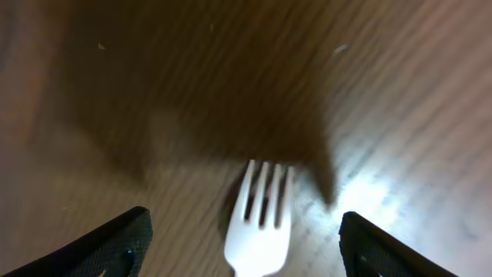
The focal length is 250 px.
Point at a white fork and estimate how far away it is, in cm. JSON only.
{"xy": [257, 243], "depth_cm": 10.5}
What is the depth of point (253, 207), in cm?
10.1
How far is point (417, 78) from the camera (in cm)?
8.2
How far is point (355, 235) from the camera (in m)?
0.08
